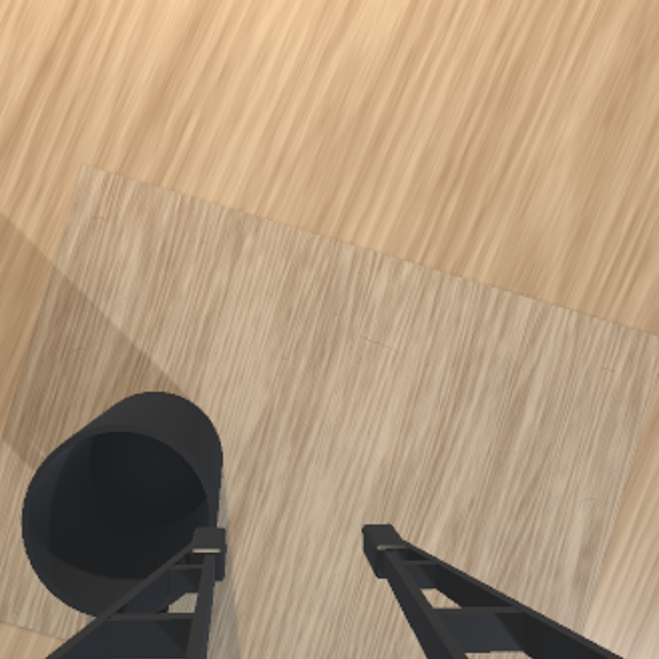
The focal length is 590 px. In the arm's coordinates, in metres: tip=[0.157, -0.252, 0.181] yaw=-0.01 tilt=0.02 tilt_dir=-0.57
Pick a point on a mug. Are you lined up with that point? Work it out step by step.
Mug: pixel (121, 499)
Spot straight below the gripper: (258, 400)
Gap right in the picture ≈ -0.086 m
Gap up in the picture ≈ -0.058 m
Picture right, in the arm's axes = (cos(yaw), sin(yaw)) = (cos(-0.01), sin(-0.01)) = (1.000, -0.010)
Picture up, in the arm's axes = (-sin(yaw), cos(yaw)) = (0.010, 1.000)
Move = gap right * picture right + gap up * picture up = -0.086 * (1.000, -0.010) + (-0.058) * (0.010, 1.000) = (-0.087, -0.057) m
Target = tip + move = (0.157, -0.252) + (-0.087, -0.057) = (0.070, -0.309) m
Distance to move = sqrt((-0.087)^2 + (-0.057)^2) = 0.104 m
Lined up (within 0.02 m)? 0.104 >= 0.02, so no
